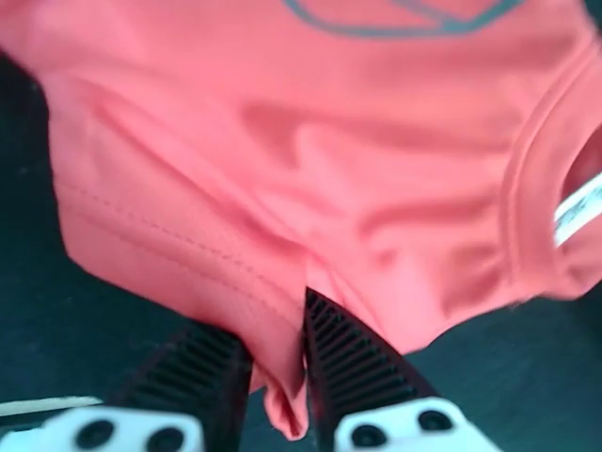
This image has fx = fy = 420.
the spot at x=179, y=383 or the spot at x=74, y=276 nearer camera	the spot at x=179, y=383
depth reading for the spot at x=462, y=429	75 millimeters
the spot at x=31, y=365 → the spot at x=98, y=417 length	157 millimeters
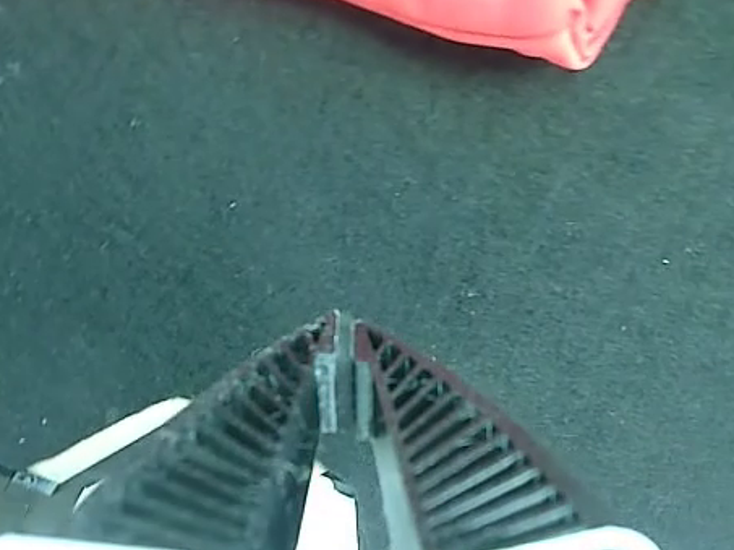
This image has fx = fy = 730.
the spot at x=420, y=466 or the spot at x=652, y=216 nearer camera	the spot at x=420, y=466
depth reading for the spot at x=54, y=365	268 millimeters
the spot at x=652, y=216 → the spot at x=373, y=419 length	163 millimeters
